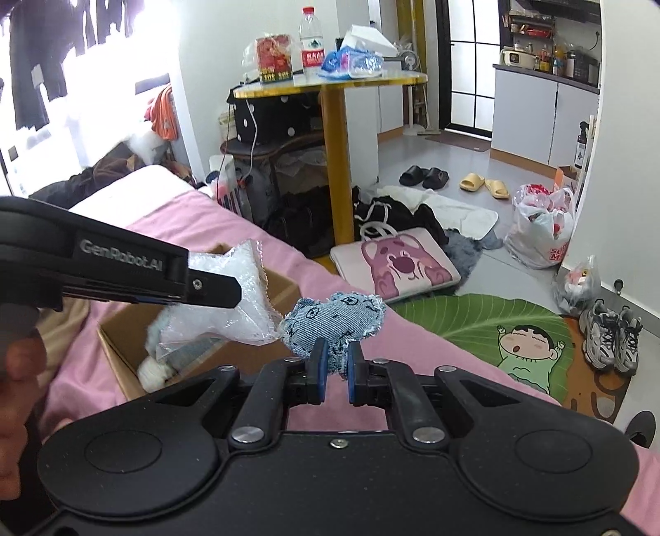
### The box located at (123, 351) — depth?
The estimated depth of the box located at (123, 351) from the camera is 29.4cm.

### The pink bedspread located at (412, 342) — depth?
The estimated depth of the pink bedspread located at (412, 342) from the camera is 33.4cm.

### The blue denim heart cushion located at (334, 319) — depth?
The estimated depth of the blue denim heart cushion located at (334, 319) from the camera is 15.3cm.

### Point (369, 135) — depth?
The estimated depth of point (369, 135) from the camera is 156.5cm.

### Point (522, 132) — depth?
The estimated depth of point (522, 132) from the camera is 176.6cm.

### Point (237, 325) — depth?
The estimated depth of point (237, 325) from the camera is 16.3cm.

